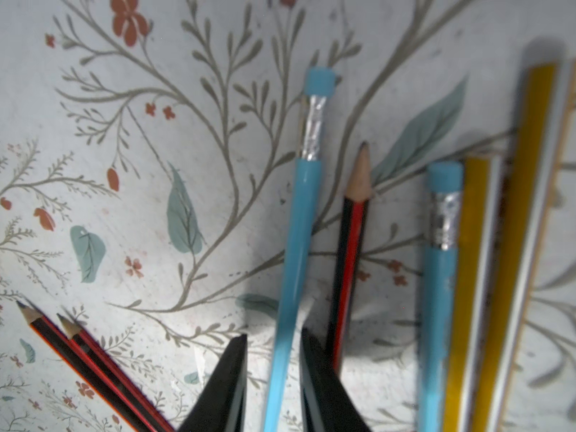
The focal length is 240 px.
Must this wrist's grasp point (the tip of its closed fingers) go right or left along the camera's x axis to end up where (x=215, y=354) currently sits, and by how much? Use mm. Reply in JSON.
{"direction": "left", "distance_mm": 30}

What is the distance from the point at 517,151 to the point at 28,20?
145 millimetres

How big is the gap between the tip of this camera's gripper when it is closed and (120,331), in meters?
0.091

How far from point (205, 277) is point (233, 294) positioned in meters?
0.013

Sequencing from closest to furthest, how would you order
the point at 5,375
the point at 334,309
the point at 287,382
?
the point at 334,309, the point at 287,382, the point at 5,375

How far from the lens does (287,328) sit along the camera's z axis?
0.089m

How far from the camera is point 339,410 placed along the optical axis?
0.063 metres

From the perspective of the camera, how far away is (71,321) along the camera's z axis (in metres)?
0.135

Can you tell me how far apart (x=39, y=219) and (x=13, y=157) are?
2.7 centimetres

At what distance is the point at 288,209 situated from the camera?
0.252ft

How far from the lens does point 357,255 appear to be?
0.076 metres

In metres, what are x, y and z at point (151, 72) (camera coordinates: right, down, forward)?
(-0.041, -0.041, 0.071)

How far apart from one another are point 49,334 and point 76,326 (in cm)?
2.5

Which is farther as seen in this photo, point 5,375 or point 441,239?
point 5,375

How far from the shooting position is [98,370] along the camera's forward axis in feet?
0.440

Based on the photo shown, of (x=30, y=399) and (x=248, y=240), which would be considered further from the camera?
(x=30, y=399)

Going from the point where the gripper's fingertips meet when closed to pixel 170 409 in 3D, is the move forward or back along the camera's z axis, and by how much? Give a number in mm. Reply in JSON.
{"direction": "forward", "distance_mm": 48}

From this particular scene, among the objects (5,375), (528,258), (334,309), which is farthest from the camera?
(5,375)

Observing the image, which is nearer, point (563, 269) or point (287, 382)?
point (563, 269)

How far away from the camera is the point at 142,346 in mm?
127

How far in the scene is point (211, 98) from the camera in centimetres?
7.0

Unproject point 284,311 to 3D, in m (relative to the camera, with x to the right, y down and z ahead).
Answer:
(-0.002, 0.032, 0.087)

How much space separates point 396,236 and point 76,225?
0.429ft

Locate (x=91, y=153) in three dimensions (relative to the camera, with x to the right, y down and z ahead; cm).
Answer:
(-7.4, -2.2, 8.7)

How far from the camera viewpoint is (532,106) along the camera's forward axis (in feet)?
0.172

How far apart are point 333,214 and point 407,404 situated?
0.078m

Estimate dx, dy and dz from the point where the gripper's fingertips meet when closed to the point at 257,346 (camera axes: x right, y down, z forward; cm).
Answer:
(-0.9, 0.3, 0.8)
